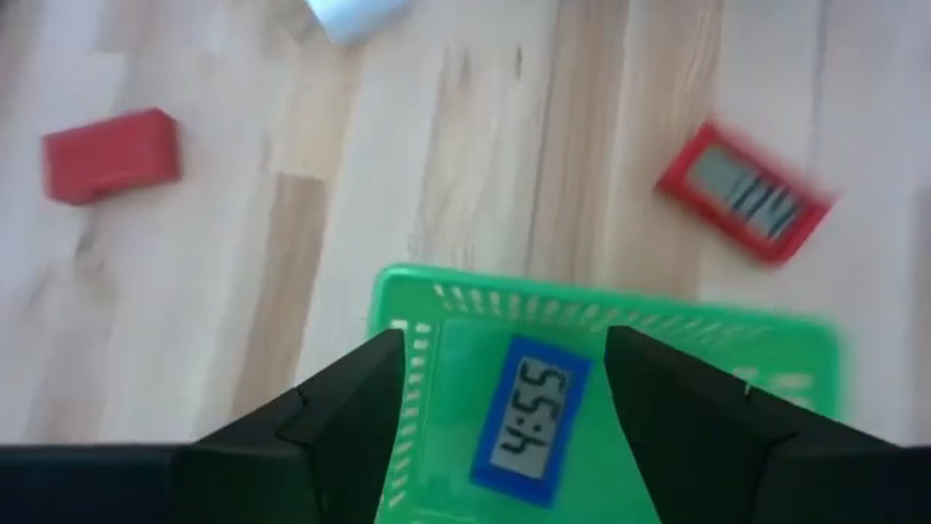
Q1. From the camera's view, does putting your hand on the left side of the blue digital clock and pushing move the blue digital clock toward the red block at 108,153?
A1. no

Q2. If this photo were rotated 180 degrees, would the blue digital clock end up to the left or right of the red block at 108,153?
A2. left

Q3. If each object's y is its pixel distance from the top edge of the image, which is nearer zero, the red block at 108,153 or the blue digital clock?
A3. the red block

